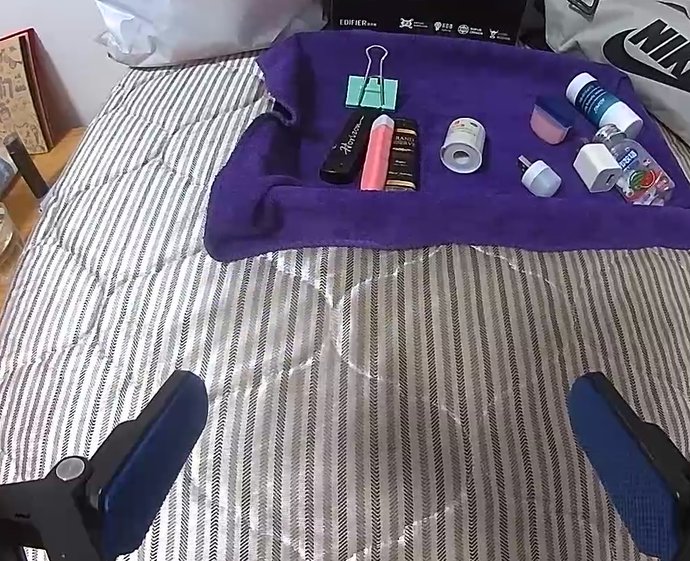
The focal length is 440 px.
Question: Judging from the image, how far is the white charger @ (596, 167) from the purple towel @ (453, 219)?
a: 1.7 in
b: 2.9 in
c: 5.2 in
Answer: c

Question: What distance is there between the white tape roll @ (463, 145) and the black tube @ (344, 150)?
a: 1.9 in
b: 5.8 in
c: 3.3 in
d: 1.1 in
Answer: c

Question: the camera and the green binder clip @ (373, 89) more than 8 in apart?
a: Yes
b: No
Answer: a

